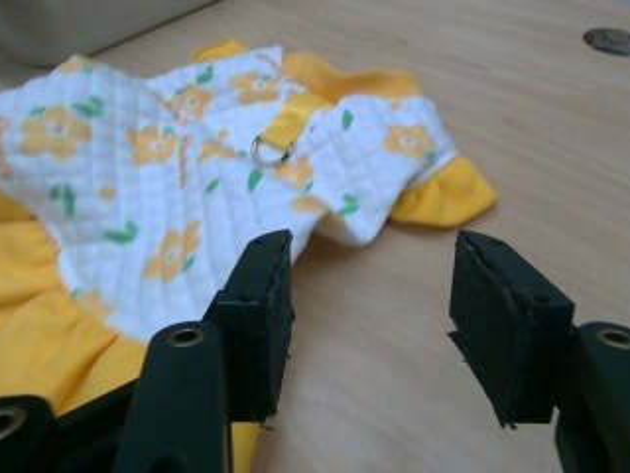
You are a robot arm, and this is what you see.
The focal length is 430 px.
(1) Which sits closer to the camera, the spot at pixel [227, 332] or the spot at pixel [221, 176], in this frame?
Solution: the spot at pixel [227, 332]
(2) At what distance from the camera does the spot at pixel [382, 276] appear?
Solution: 20 centimeters
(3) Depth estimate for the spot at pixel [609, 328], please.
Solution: 7 centimeters
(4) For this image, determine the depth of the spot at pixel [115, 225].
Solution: 20 centimeters
